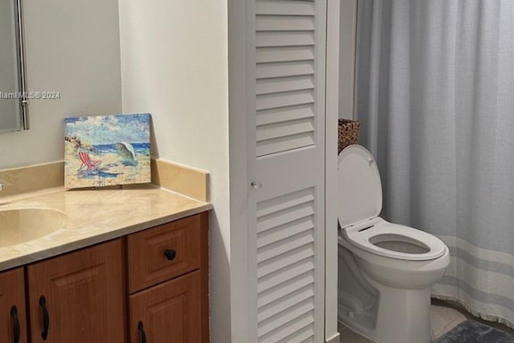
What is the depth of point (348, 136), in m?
2.75
